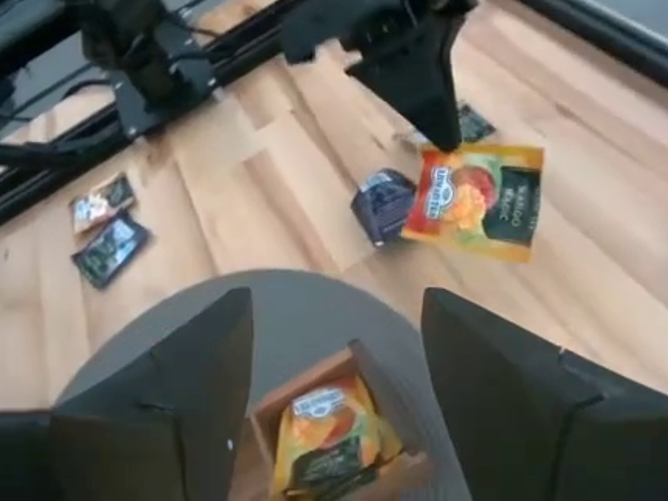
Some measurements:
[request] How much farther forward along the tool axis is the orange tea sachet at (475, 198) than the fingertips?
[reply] Approximately 19.1 centimeters
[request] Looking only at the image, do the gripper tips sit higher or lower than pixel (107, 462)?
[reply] Higher
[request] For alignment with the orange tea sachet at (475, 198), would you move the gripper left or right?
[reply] Right
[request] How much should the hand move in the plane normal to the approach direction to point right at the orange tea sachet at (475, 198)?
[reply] Right by 9.6 centimeters and down by 3.7 centimeters
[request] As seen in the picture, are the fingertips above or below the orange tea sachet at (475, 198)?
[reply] Below
